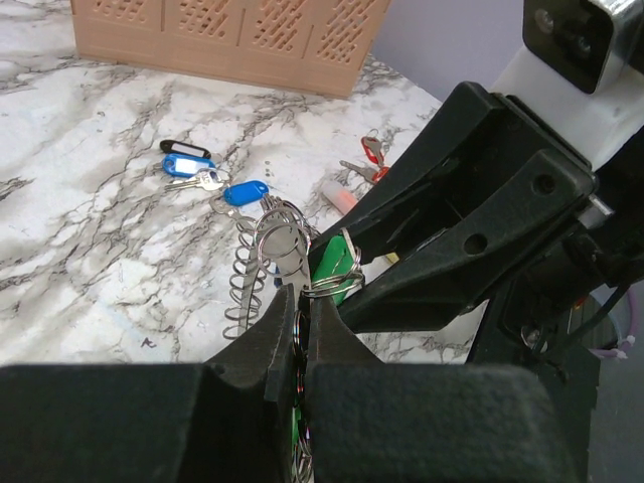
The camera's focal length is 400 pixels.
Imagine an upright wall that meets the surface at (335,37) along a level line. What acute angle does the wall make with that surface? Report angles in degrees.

3

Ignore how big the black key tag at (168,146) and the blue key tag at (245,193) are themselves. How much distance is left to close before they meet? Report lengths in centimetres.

4.4

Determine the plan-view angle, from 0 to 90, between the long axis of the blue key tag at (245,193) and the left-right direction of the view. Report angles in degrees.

42

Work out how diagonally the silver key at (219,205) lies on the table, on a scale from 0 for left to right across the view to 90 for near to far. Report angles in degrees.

35

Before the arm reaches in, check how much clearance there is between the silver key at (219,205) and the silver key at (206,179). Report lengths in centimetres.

0.9

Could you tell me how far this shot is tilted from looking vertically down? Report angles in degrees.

43

